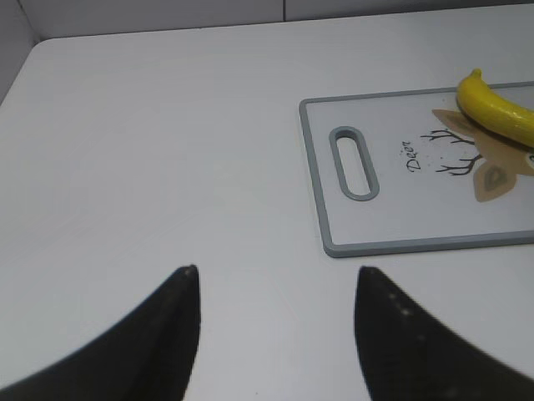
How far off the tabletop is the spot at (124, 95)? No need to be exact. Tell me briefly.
It's 0 mm up.

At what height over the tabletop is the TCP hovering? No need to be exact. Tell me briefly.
The drop is 222 mm.

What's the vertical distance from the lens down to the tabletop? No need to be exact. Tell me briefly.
The camera is at 335 mm.

